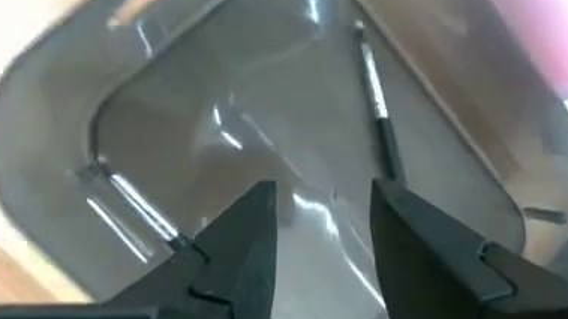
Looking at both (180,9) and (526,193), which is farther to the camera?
(526,193)

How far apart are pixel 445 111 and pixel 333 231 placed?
0.073 metres

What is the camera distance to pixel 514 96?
8.69 inches

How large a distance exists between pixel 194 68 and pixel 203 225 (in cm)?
6.0

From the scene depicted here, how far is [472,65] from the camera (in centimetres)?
21.5

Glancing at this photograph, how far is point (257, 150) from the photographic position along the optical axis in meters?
0.193

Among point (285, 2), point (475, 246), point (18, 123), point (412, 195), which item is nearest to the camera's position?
point (475, 246)

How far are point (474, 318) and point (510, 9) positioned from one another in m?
0.122

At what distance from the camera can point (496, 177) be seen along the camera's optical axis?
22.5cm

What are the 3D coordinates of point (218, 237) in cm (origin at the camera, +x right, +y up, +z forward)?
(-1.0, -1.2, 7.8)

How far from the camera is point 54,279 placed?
0.574 feet

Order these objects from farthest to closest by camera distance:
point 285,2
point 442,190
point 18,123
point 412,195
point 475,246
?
point 442,190, point 285,2, point 18,123, point 412,195, point 475,246

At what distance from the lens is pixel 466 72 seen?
21.4cm

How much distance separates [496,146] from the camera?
0.221m

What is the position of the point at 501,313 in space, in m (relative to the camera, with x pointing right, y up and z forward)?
(0.025, -0.018, 0.057)

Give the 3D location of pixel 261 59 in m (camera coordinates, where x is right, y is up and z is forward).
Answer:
(-0.009, 0.040, 0.191)

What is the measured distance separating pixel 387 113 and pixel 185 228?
0.314 feet

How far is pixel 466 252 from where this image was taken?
0.072m

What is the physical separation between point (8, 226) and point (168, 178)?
5.6cm

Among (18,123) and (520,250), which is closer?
(18,123)

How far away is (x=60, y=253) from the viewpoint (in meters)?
0.175

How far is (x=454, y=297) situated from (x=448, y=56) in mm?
165

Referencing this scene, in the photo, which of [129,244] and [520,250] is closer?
[129,244]
